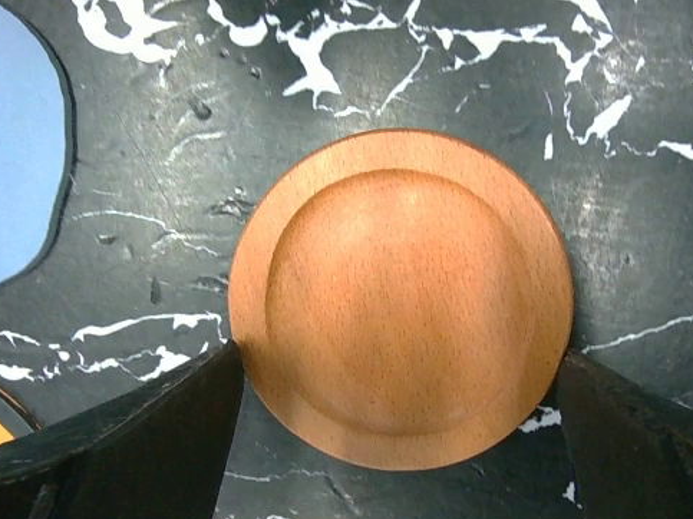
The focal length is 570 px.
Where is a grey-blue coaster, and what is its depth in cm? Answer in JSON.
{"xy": [15, 139], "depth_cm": 15.1}
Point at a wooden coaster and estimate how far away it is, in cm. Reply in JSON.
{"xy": [403, 294], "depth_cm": 14.0}
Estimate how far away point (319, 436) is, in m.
0.15
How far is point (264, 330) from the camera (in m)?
0.14
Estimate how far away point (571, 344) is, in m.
0.15
